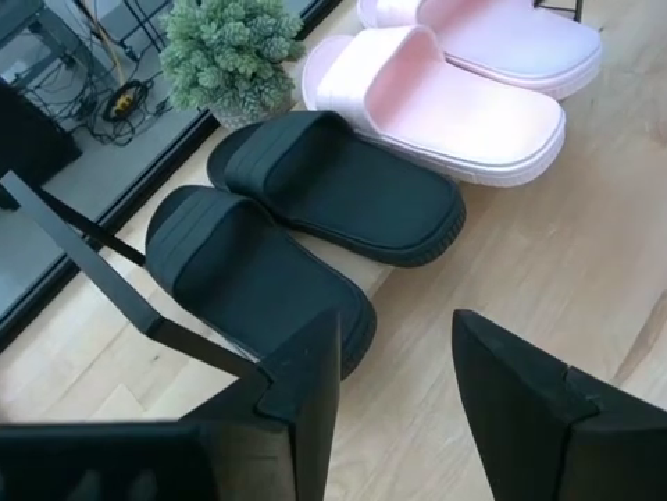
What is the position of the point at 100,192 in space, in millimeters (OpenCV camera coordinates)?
(-1034, -257, 2059)

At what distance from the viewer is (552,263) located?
0.329m

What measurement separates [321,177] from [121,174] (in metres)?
1.983

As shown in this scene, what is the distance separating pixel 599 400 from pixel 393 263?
0.234 metres

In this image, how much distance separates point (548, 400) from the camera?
62 mm

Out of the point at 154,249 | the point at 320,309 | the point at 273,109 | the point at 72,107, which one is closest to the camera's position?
the point at 320,309

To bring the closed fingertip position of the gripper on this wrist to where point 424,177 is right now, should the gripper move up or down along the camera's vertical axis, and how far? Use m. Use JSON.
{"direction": "up", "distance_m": 0.071}

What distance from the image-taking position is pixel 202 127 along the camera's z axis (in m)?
0.545

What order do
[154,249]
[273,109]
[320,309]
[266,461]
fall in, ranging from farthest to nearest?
[273,109]
[154,249]
[320,309]
[266,461]

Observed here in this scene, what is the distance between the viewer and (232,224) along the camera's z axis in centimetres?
32.8

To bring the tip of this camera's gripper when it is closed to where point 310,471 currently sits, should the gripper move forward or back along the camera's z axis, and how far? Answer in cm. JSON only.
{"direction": "back", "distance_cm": 3.7}

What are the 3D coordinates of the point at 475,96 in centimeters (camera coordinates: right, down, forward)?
(10.8, -11.6, 33.4)

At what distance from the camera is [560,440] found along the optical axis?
59 mm

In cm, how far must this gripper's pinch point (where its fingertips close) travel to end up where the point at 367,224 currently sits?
20.7

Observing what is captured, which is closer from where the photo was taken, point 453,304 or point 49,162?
point 453,304

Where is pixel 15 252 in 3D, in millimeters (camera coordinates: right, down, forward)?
(-1410, 10, 2068)

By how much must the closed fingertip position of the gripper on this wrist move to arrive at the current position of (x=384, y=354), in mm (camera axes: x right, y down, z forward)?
(23, 59, 232)

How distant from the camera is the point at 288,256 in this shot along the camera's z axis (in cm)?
32.5

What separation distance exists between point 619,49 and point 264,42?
13.18 inches

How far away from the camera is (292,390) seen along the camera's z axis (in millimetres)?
67

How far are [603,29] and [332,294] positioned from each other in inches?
15.11

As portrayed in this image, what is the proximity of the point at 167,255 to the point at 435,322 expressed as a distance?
201 millimetres

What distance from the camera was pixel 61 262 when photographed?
0.507m

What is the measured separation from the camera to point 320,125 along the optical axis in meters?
0.344

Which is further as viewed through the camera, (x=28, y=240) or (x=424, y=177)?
(x=28, y=240)

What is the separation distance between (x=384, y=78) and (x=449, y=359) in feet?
0.712

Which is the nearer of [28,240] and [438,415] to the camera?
[438,415]
